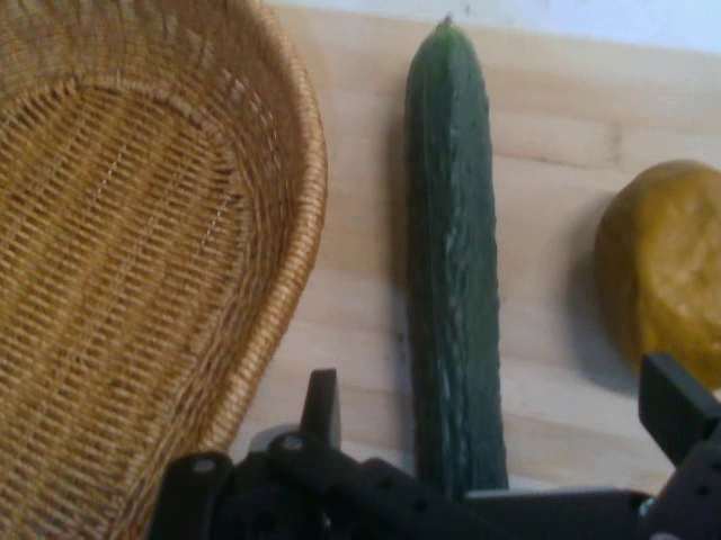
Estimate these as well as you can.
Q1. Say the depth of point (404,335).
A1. Somewhere near 0.299 meters.

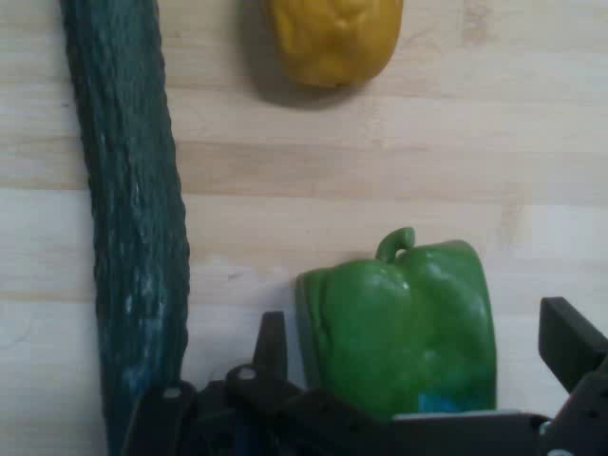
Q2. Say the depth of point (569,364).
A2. Somewhere near 0.154 meters.

